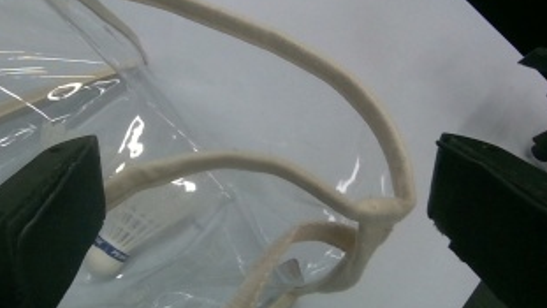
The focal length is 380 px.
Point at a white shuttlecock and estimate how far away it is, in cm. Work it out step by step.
Pixel: (155, 210)
Edge pixels: (87, 263), (190, 183)
Apparent size = sqrt((190 - 87)^2 + (263 - 183)^2) = 130 px
Actual size ≈ 9.7 cm
Depth = focal length * actual size / apparent size = 380 * 9.7 / 130 = 28.4 cm
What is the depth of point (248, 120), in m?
0.37
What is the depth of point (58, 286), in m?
0.07
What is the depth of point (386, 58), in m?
0.47
